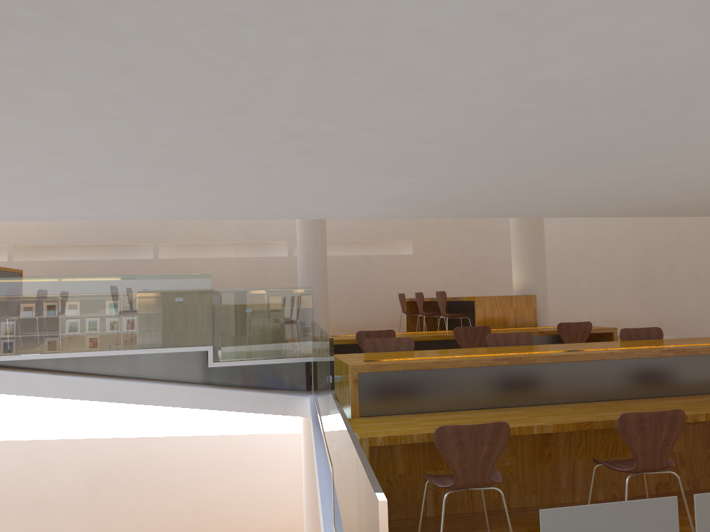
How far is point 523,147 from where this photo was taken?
1.00m

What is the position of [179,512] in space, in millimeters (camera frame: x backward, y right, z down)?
(-9906, -2821, 3971)

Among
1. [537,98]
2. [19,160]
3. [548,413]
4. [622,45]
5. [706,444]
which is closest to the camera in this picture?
[622,45]

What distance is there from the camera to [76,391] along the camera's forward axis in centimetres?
611

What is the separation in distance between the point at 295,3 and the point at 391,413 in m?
3.42

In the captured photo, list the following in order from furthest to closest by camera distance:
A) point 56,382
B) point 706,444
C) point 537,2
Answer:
point 56,382, point 706,444, point 537,2

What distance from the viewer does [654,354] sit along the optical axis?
13.3 feet

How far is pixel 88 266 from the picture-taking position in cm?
987

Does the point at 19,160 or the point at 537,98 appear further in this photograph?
the point at 19,160

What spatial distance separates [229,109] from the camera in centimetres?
75

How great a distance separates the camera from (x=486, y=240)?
1113 cm

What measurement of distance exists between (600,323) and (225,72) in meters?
9.33

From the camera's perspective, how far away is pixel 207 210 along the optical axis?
1.57 meters

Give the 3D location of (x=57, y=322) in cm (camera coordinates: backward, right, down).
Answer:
(-614, -297, 56)

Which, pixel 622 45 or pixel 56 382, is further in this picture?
pixel 56 382

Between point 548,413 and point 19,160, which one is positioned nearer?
point 19,160

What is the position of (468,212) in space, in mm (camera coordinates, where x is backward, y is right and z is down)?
(-1758, 324, -154)

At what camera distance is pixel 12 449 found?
31.2ft

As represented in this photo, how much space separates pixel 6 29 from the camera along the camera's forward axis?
522 mm

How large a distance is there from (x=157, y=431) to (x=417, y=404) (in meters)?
7.48

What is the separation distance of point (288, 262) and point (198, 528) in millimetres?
4556

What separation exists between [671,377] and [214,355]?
4340 millimetres

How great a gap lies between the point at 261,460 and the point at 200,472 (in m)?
1.00
